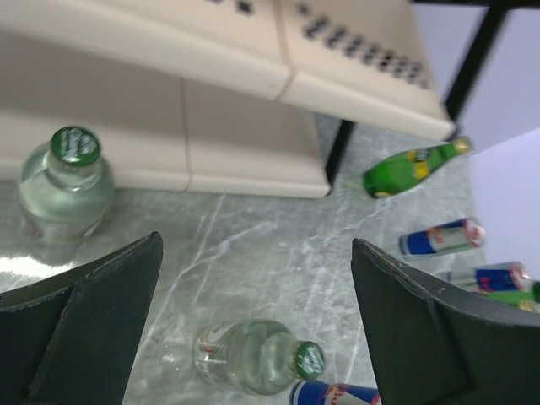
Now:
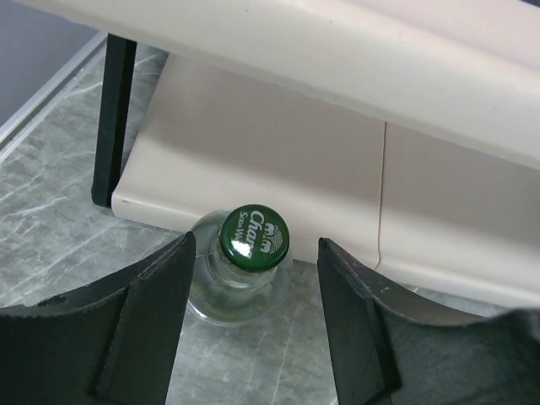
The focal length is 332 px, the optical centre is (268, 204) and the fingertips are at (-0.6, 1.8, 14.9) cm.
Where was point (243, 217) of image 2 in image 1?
[65, 134]
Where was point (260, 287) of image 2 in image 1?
[91, 186]
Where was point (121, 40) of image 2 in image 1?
out of view
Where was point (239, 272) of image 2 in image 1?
[71, 171]
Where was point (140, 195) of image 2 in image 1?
out of view
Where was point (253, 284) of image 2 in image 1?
[86, 184]
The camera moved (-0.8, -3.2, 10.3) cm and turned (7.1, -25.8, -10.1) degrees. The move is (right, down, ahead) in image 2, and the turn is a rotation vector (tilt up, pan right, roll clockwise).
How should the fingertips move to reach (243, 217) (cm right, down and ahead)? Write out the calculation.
In image 1: (65, 134)
Lens distortion: small
Without the rotation = (65, 134) rotated by (-7.1, 25.8, 10.1) degrees = (246, 166)
Parallax in y = 166 - 217 = -51 px
Pixels from centre = 166 - 204 = -38 px
Depth = (focal length * move down - pixels from centre * move ahead) / parallax = (332 * (-3.2) - (-38) * 10.3) / (-51) = (-1062.4 - (-391.4)) / (-51) = -671 / (-51) = 13.2 cm
Right of the camera = (x - centre x) * depth / focal length = (243 - 268) * 13.2 / 332 = -1.0 cm
Down from the camera = (y - centre y) * depth / focal length = (217 - 204) * 13.2 / 332 = 0.5 cm
From the fingertips = (right, down, depth) - fingertips = (-1.0, 0.5, 13.2) - (-0.6, 1.8, 14.9) = (-0.4, -1.3, -1.7) cm
Is that point where the fingertips would close? no
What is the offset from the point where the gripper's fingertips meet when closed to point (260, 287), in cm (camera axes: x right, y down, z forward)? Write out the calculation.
In image 1: (91, 186)
Lens distortion: small
Without the rotation = (91, 186) rotated by (-7.1, 25.8, 10.1) degrees = (256, 213)
Parallax in y = 213 - 287 = -74 px
Pixels from centre = 213 - 204 = 9 px
Depth = (focal length * move down - pixels from centre * move ahead) / parallax = (332 * (-3.2) - 9 * 10.3) / (-74) = (-1062.4 - 92.7) / (-74) = -1155.1 / (-74) = 15.6 cm
Right of the camera = (x - centre x) * depth / focal length = (260 - 268) * 15.6 / 332 = -0.4 cm
Down from the camera = (y - centre y) * depth / focal length = (287 - 204) * 15.6 / 332 = 3.9 cm
From the fingertips = (right, down, depth) - fingertips = (-0.4, 3.9, 15.6) - (-0.6, 1.8, 14.9) = (0.2, 2.1, 0.7) cm
Is that point where the fingertips would close? maybe
